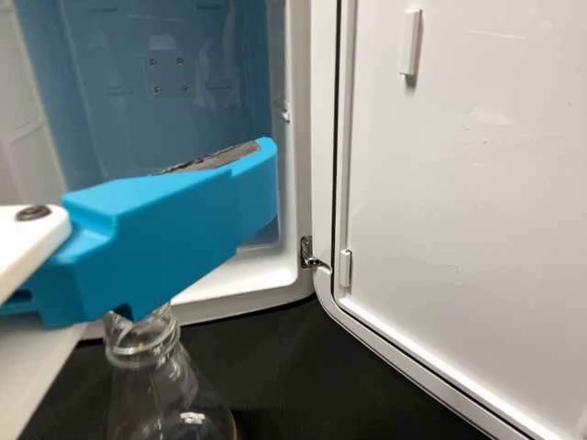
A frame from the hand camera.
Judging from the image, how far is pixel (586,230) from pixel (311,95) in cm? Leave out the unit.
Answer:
20.1
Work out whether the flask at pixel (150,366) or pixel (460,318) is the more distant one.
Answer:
pixel (460,318)
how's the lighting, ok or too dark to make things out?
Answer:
OK, things are clearly visible
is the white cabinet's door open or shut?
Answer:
Open
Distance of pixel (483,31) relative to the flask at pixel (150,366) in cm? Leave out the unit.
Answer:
24.7
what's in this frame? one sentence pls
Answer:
A blue gripper finger is above the neck of a clear glass flask on a black surface, in front of a white cabinet with its door open and a blue interior.
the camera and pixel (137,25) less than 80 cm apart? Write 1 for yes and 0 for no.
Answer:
1
